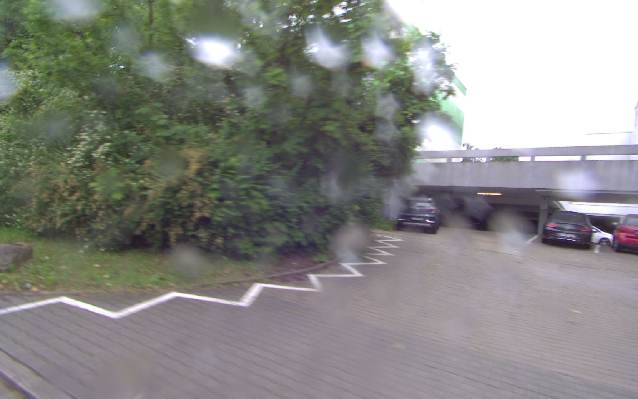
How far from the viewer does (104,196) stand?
6219 mm

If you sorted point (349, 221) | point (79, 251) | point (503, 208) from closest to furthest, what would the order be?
point (79, 251) → point (349, 221) → point (503, 208)

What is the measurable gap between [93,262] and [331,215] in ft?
14.9

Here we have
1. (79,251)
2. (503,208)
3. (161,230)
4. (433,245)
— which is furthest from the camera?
(503,208)

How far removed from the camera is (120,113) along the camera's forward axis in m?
7.29

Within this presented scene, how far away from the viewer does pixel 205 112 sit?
8148mm

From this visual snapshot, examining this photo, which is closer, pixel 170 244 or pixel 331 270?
pixel 170 244

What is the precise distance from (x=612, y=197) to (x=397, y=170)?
43.8 ft

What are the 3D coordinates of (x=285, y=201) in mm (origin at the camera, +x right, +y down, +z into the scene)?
(-618, 34, 6948)

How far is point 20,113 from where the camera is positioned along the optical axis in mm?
9149

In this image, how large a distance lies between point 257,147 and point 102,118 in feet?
12.7

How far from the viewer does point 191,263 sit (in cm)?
642

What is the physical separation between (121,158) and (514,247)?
561 inches

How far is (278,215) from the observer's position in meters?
6.93

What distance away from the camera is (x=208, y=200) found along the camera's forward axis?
20.5ft

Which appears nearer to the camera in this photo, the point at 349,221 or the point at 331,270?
the point at 331,270

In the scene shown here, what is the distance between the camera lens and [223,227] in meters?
6.43

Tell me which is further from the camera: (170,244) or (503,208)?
(503,208)

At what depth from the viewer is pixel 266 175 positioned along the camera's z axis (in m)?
6.47

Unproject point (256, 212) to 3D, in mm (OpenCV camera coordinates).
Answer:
(-1037, 207, 6318)

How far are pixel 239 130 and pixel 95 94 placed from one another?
279 cm

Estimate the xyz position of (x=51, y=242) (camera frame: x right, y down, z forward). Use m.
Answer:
(-5.34, 0.83, 7.48)

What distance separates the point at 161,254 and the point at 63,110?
393 centimetres
